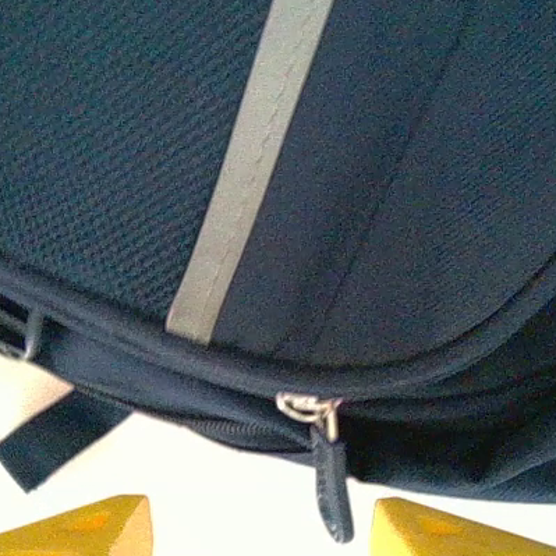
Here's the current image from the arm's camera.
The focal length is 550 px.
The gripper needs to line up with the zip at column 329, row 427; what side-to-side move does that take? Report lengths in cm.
Right by 1.4 centimetres.
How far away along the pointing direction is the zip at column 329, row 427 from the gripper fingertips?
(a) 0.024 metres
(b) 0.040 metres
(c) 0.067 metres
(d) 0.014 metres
a
